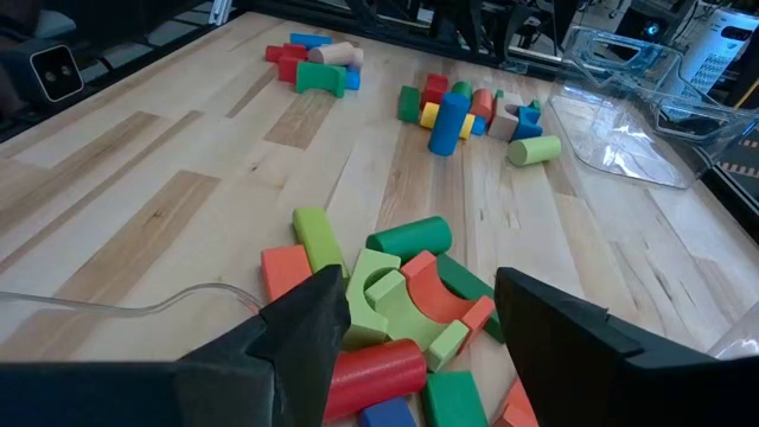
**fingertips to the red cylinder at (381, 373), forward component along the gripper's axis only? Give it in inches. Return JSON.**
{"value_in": 2.5}

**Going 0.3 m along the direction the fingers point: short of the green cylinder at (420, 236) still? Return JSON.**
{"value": false}

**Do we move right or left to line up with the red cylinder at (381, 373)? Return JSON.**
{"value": "left"}

